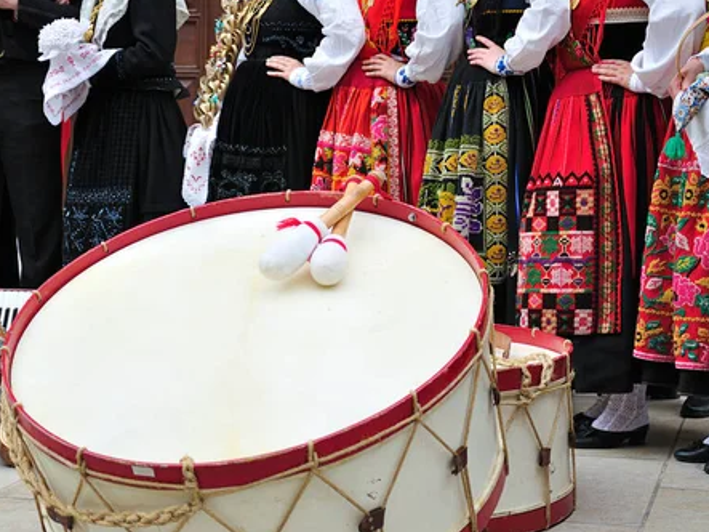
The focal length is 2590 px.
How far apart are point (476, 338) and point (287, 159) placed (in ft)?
15.6

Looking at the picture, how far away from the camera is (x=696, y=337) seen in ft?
22.1

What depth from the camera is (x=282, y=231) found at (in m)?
4.86

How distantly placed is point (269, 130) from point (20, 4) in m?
1.02

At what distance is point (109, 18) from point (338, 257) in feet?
15.6

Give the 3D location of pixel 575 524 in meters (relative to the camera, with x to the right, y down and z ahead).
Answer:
(0.50, 0.58, 5.86)

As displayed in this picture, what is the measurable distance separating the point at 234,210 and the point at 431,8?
304 centimetres

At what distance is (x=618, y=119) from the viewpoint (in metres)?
7.35

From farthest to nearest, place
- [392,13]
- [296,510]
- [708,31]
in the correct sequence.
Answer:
[392,13] → [708,31] → [296,510]

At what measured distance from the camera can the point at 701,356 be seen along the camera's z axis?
6722mm

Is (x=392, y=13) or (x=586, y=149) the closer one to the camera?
(x=586, y=149)

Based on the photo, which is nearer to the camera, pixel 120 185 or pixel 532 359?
pixel 532 359

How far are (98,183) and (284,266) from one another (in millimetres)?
4836

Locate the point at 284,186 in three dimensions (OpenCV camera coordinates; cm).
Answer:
(-25, -28, 909)

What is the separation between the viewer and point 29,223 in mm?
9655

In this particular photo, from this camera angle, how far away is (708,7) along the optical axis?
7091 mm

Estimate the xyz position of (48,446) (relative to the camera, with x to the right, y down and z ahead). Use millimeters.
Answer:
(-496, 292, 4205)

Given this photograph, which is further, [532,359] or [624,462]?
[624,462]

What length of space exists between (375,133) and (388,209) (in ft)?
11.5

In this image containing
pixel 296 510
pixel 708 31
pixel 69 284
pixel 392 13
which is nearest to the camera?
pixel 296 510

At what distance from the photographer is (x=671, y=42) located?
6924 millimetres

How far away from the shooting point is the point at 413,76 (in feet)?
27.7

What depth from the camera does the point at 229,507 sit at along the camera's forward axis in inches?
157
